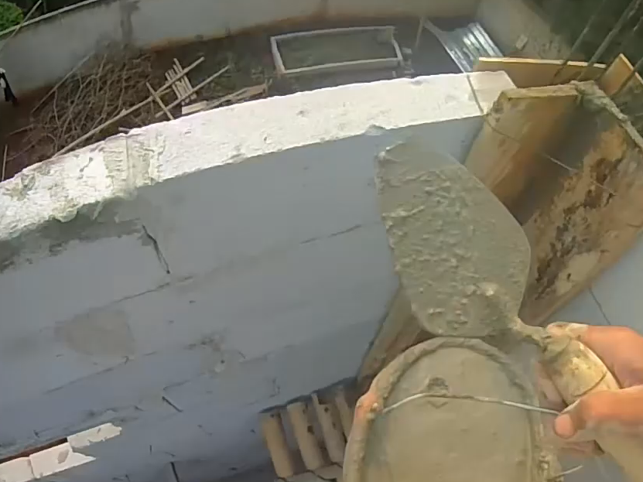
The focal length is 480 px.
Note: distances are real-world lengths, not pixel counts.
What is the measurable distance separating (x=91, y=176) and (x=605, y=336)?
0.45 metres

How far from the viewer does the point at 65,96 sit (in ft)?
23.11

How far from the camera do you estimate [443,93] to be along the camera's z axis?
1.696ft

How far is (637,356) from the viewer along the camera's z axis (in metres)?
0.21

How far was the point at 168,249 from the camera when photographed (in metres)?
0.52

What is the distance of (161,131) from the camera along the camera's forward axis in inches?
17.73

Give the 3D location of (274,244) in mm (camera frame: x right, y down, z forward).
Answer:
(-61, 4, 619)

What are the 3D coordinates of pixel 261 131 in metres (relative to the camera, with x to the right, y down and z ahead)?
(-0.063, -0.105, 0.460)

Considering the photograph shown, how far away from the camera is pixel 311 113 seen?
475 millimetres

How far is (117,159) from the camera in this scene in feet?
1.42

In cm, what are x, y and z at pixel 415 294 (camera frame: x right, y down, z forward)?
(5.4, 3.1, 26.9)

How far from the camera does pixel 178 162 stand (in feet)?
1.43

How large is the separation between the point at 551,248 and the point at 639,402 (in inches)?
19.63

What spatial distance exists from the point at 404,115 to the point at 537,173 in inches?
9.51

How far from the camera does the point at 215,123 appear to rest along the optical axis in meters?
0.46
